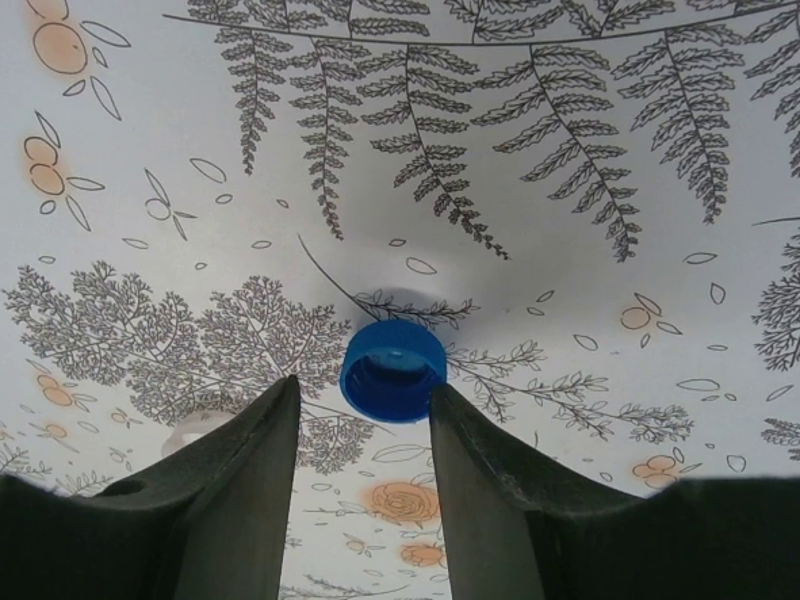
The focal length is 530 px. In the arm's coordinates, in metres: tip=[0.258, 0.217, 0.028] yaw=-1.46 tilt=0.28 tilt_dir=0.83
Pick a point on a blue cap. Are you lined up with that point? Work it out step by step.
Blue cap: at (394, 369)
Where the gripper would land: (373, 357)
Error right in the picture ≈ 0.007 m
Error up in the picture ≈ -0.005 m
Picture right, in the arm's axes = (cos(yaw), sin(yaw)) = (cos(-1.46), sin(-1.46)) = (0.111, -0.994)
Picture up, in the arm's axes = (-sin(yaw), cos(yaw)) = (0.994, 0.111)
Move = error right * picture right + error up * picture up = 0.007 * (0.111, -0.994) + (-0.005) * (0.994, 0.111) = (-0.004, -0.008) m
New position = tip + move = (0.258, 0.217) + (-0.004, -0.008) = (0.254, 0.209) m
Distance to move = sqrt((-0.004)^2 + (-0.008)^2) = 0.009 m
Lined up (within 0.02 m)? 0.009 < 0.02, so yes
